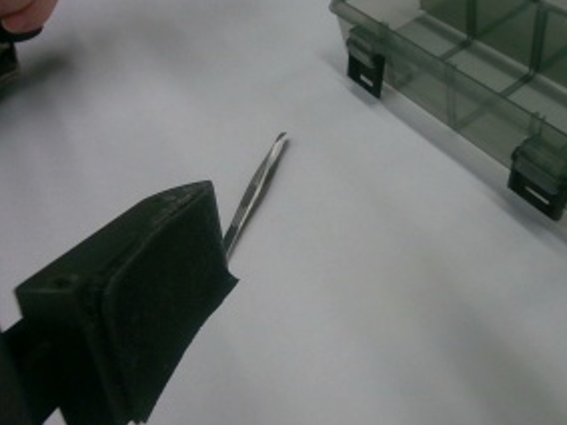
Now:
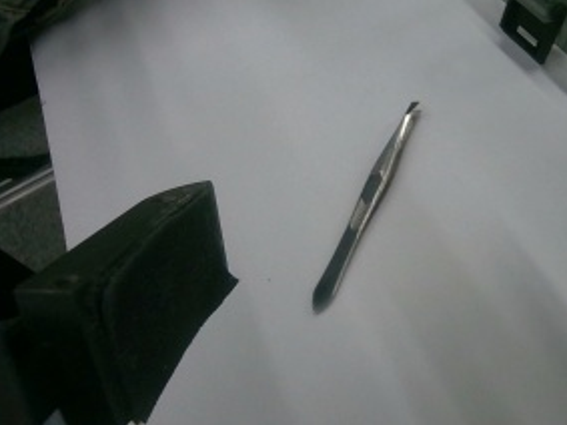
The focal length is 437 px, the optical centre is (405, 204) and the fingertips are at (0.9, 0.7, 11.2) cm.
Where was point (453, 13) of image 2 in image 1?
[316, 71]
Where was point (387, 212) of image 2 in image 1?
[263, 214]
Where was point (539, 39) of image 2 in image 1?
[373, 80]
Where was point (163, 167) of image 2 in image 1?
[81, 209]
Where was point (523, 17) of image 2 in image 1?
[362, 67]
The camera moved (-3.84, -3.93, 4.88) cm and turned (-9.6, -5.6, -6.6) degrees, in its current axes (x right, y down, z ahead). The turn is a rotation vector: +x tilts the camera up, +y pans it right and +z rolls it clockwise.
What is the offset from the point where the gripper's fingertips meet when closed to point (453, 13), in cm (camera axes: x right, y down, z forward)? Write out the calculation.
In image 1: (316, 71)
Lens distortion: small
Without the rotation = (316, 71) rotated by (9.6, 5.6, 6.6) degrees = (376, -19)
Disparity in x = 376 − 453 = -77 px
Pixels from centre = 376 − 405 = -29 px
Depth = (focal length × move right − pixels from centre × move ahead) / disparity = (437 × (-3.84) − (-29) × 4.88) / (-77) = (-1678.08 − (-141.52)) / (-77) = -1536.56 / (-77) = 20.0 cm
Right of the camera = (x − centre x) × depth / focal length = (453 − 405) × 20.0 / 437 = 2.2 cm
Down from the camera = (y − centre y) × depth / focal length = (13 − 204) × 20.0 / 437 = -8.7 cm
Offset = (right, down, depth) − fingertips = (2.2, -8.7, 20.0) − (0.9, 0.7, 11.2) = (1.3, -9.4, 8.8) cm
Between the fingers? no
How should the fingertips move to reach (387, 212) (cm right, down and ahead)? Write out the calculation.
In image 1: (263, 214)
Lens distortion: small
Without the rotation = (263, 214) rotated by (9.6, 5.6, 6.6) degrees = (311, 127)
Disparity in y = 127 − 212 = -85 px
Pixels from centre = 127 − 204 = -77 px
Depth = (focal length × move down − pixels from centre × move ahead) / disparity = (437 × (-3.93) − (-77) × 4.88) / (-85) = (-1717.41 − (-375.76)) / (-85) = -1341.65 / (-85) = 15.8 cm
Right of the camera = (x − centre x) × depth / focal length = (387 − 405) × 15.8 / 437 = -0.7 cm
Down from the camera = (y − centre y) × depth / focal length = (212 − 204) × 15.8 / 437 = 0.3 cm
Offset = (right, down, depth) − fingertips = (-0.7, 0.3, 15.8) − (0.9, 0.7, 11.2) = (-1.6, -0.4, 4.6) cm
Between the fingers? no
